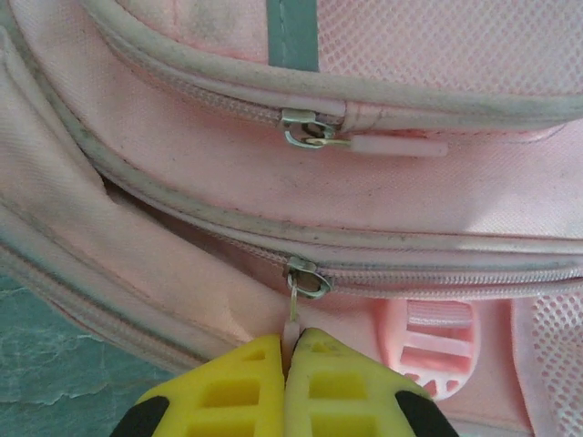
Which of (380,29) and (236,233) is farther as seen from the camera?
(236,233)

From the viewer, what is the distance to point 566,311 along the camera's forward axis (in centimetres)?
10.2

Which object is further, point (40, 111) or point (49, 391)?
point (49, 391)

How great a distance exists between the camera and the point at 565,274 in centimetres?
9.6

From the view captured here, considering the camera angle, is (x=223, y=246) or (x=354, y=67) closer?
(x=354, y=67)

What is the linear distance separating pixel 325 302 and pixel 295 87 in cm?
6.2

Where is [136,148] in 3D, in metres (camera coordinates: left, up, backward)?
(0.039, 0.018, -0.092)

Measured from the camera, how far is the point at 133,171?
9.2 cm

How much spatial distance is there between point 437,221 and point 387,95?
3.8 centimetres

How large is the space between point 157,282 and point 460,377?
0.305 feet

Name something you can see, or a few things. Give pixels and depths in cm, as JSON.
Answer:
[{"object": "metal zip slider", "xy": [308, 279], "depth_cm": 9.9}]

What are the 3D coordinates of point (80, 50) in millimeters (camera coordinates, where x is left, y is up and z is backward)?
(51, 42, -88)

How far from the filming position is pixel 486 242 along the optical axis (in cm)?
9.4

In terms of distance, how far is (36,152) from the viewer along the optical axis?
0.288 ft

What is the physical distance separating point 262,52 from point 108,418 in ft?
0.461

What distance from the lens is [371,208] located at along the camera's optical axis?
0.094 meters

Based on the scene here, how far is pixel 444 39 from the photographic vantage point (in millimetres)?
73

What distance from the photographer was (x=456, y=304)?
0.349 ft
